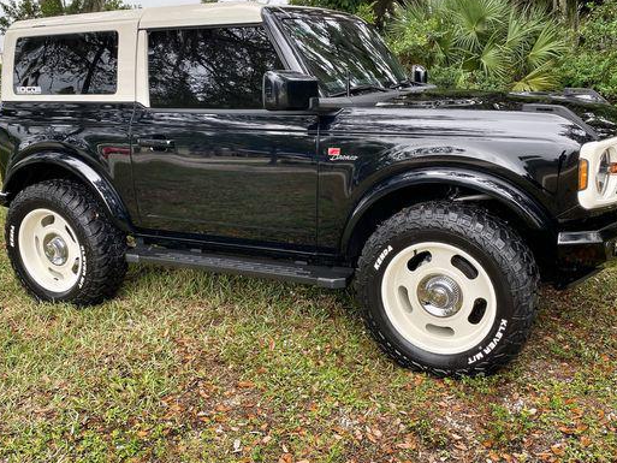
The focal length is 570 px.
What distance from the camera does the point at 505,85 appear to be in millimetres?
7983

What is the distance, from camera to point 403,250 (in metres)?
2.82

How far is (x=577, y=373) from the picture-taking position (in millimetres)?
2902

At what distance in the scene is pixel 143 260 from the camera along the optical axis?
358 centimetres

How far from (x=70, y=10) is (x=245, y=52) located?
11.9 meters

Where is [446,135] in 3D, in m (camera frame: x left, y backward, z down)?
(-0.66, -2.67, -0.46)

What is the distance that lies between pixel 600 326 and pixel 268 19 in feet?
8.62

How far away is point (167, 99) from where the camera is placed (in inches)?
134

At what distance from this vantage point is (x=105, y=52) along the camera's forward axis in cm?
357

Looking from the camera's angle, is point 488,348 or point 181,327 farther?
point 181,327

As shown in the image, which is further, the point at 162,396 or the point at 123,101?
the point at 123,101

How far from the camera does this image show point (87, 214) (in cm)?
366

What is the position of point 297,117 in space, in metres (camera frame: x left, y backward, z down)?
(0.06, -3.00, -0.60)

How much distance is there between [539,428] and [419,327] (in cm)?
75

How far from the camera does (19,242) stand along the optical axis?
3935 millimetres

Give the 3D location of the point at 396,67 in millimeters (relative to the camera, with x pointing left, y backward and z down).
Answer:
(-617, -3951, -1148)

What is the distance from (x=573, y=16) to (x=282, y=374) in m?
9.68

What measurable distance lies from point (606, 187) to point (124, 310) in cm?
293

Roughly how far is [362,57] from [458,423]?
2282 millimetres

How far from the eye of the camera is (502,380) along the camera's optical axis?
2849 mm

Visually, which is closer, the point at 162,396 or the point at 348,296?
the point at 162,396
